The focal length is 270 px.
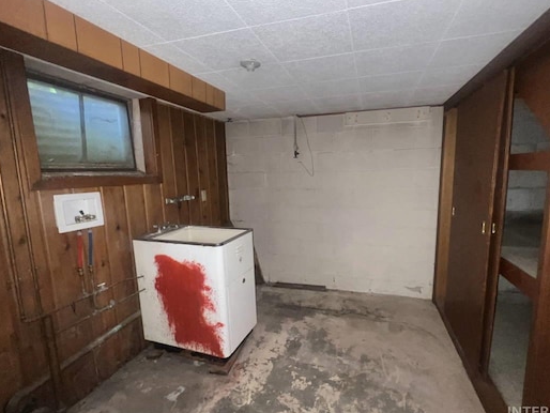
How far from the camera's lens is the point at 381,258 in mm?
3181

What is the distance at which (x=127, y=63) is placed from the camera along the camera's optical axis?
1.59 metres

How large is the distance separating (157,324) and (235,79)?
80.6 inches

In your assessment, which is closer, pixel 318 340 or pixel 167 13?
pixel 167 13

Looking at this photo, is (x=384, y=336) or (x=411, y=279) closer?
(x=384, y=336)

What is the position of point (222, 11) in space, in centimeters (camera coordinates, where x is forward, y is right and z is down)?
(121, -23, -85)

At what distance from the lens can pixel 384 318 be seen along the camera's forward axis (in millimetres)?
2686

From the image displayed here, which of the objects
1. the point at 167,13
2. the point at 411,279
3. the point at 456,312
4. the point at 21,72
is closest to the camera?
the point at 167,13

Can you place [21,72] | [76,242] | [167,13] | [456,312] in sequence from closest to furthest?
[167,13]
[21,72]
[76,242]
[456,312]

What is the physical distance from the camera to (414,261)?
3064 mm

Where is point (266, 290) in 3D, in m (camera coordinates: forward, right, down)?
(3.50, -0.09, 1.10)

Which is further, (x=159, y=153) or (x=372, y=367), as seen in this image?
(x=159, y=153)

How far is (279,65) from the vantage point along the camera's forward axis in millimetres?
1794

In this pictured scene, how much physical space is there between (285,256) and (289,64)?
95.9 inches

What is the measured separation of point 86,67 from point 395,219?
3044 mm

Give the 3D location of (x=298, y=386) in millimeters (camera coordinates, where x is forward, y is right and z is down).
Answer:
(1858, 168, 1270)

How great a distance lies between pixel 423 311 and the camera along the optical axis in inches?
109

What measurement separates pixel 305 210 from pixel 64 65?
8.43 feet

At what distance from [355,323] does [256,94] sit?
238 cm

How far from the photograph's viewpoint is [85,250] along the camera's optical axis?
1888 millimetres

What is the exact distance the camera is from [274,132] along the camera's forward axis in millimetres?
3411

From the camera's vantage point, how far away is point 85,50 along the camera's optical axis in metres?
1.38

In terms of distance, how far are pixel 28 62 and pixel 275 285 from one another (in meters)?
3.10
